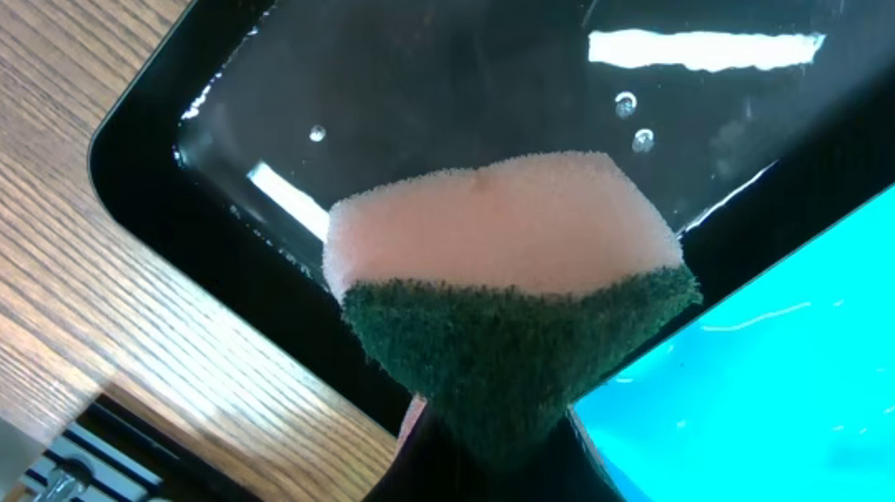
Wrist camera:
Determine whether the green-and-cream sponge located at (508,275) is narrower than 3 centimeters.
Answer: No.
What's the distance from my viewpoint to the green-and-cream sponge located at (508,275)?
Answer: 6.9 centimeters.
